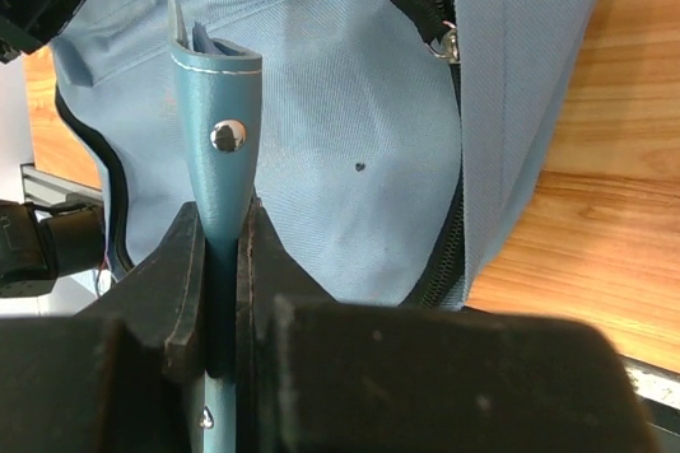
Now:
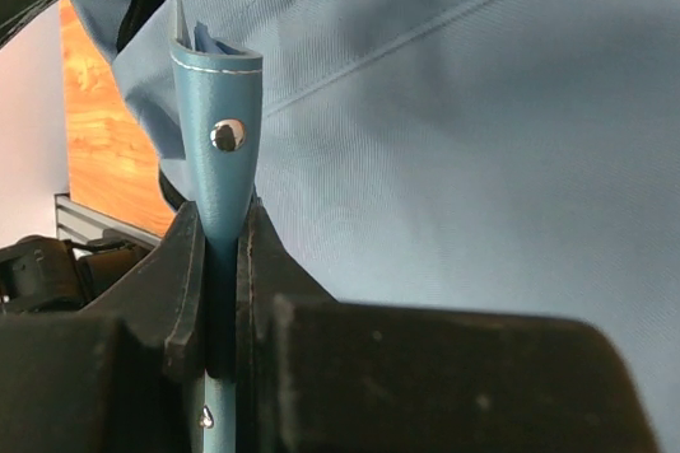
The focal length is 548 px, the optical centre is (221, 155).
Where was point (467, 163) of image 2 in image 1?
[366, 93]
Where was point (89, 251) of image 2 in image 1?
[50, 213]
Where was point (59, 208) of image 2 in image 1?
[25, 177]
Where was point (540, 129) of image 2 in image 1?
[426, 55]
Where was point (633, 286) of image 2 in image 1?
[505, 196]
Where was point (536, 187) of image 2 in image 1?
[425, 111]
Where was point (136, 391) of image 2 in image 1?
on the gripper
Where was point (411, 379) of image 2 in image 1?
on the gripper
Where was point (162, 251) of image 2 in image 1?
on the gripper
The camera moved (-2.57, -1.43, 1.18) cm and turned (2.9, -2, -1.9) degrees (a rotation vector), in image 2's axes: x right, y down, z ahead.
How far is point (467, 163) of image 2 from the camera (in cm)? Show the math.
Same point in image 1: (366, 93)
Lens distortion: small
With the camera's turn undone = (366, 93) rotated by (-2.9, 2, 1.9) degrees = (388, 126)
Shift in x = 388 - 467 = -79 px
Pixels from centre = 388 - 221 = 167 px
Depth = (focal length * move right - pixels from centre * move ahead) / shift = (548 * (-2.57) - 167 * 1.18) / (-79) = (-1408.36 - 197.06) / (-79) = -1605.42 / (-79) = 20.3 cm
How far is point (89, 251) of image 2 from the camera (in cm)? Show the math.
Same point in image 1: (50, 213)
Lens distortion: small
With the camera's turn undone = (50, 213) rotated by (-2.9, 2, 1.9) degrees = (67, 235)
Shift in x = 67 - 89 = -22 px
Pixels from centre = 67 - 221 = -154 px
Depth = (focal length * move right - pixels from centre * move ahead) / shift = (548 * (-2.57) - (-154) * 1.18) / (-22) = (-1408.36 - (-181.72)) / (-22) = -1226.64 / (-22) = 55.8 cm
